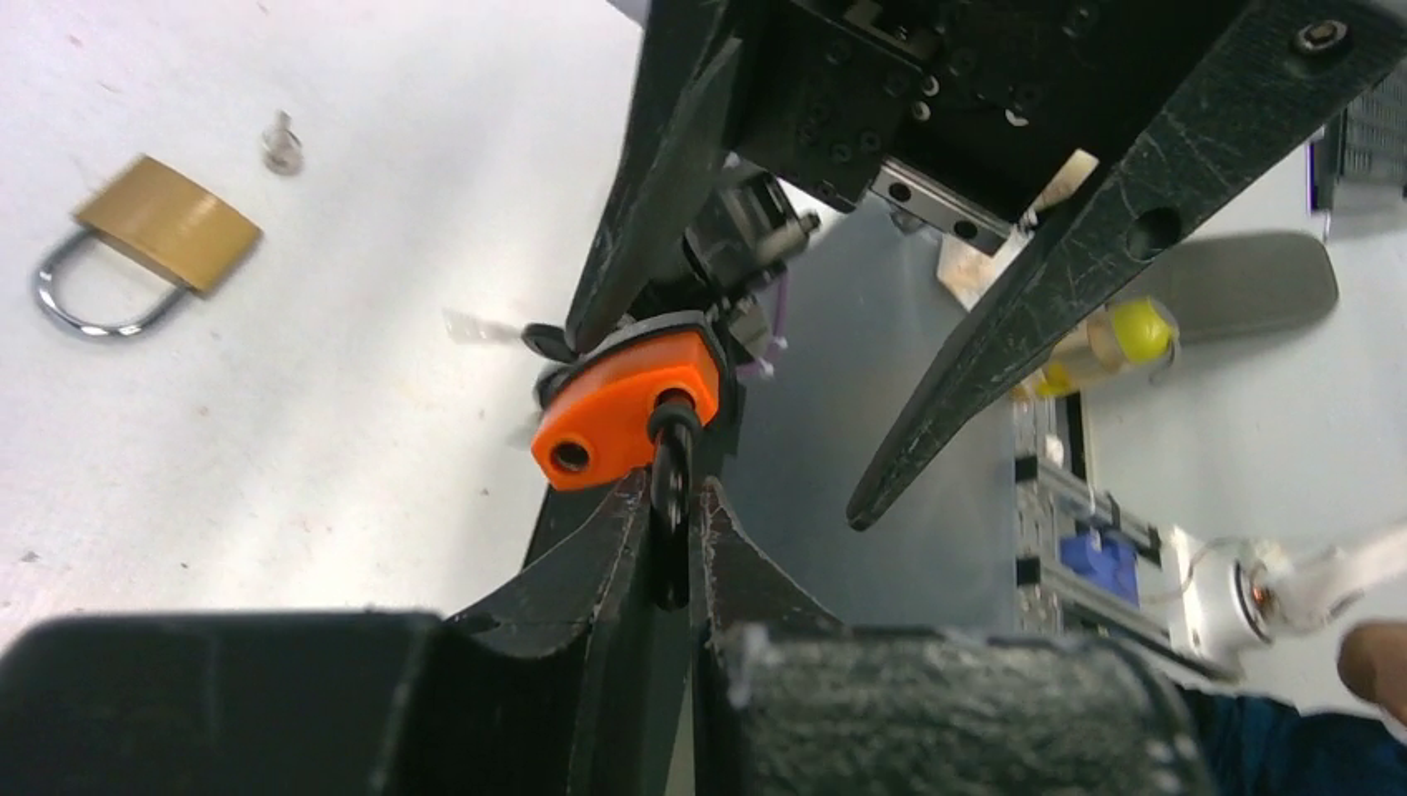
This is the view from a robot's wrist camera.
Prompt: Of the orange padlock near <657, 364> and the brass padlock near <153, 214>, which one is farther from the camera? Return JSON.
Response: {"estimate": "brass padlock"}

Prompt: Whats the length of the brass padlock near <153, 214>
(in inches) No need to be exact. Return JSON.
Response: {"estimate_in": 4}

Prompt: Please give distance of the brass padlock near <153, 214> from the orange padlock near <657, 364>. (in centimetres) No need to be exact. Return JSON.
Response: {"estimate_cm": 36}

